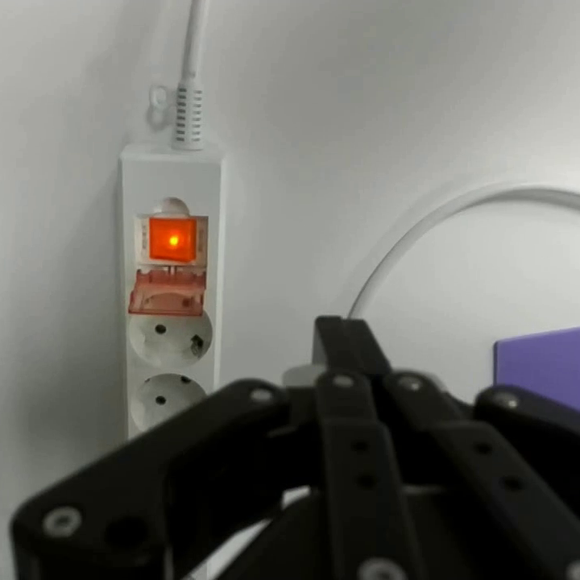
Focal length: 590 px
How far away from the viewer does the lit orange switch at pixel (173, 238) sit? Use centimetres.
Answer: about 27.7 cm
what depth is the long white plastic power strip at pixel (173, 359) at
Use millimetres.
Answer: about 302 mm
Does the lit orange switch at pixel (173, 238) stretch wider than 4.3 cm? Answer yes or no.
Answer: no
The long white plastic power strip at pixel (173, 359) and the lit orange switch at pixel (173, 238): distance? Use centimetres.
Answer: about 6.5 cm
